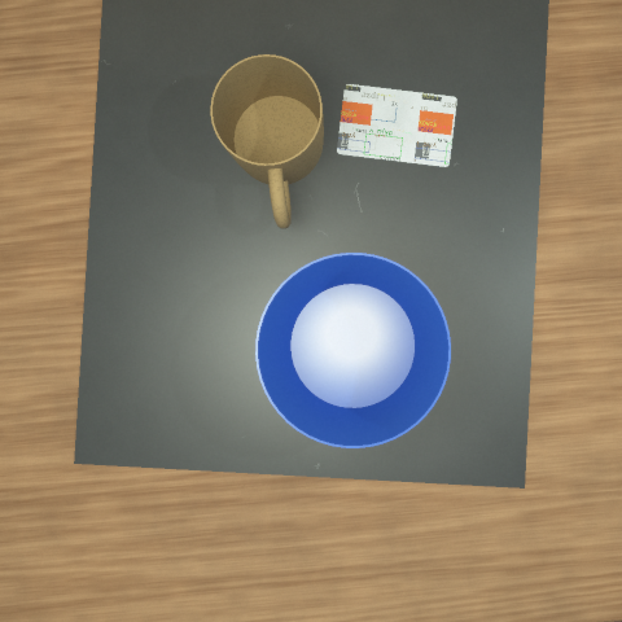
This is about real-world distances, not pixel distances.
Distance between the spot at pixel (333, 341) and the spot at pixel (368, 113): 17.5 cm
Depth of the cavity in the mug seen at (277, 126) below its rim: 7.9 cm
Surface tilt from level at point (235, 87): 89 deg
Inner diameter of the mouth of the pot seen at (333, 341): 11.8 cm
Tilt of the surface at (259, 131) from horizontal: 0 deg
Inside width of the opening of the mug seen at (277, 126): 7.0 cm
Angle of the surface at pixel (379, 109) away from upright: 90 deg
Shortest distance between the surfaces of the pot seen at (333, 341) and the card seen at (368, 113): 9.5 cm
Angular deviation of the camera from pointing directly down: 3 deg
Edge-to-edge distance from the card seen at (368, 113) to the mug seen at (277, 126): 1.1 cm
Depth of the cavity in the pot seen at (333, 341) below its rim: 10.4 cm
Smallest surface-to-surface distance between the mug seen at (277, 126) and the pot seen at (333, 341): 4.2 cm
